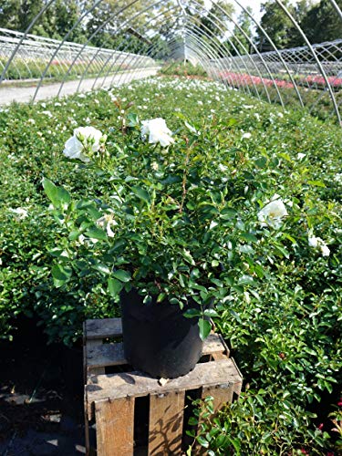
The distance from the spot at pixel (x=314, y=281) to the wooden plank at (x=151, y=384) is 0.8 m.
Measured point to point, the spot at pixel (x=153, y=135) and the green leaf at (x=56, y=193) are 0.3 m apart.
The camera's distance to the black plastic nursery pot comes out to 1.4 m.
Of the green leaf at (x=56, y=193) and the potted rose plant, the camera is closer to the green leaf.
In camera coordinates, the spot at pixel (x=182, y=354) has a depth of 1.5 m.
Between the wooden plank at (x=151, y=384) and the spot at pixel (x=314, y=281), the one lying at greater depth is the spot at pixel (x=314, y=281).
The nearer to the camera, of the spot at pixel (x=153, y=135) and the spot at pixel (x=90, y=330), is the spot at pixel (x=153, y=135).
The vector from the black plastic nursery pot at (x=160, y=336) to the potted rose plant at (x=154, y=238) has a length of 0.3 m.
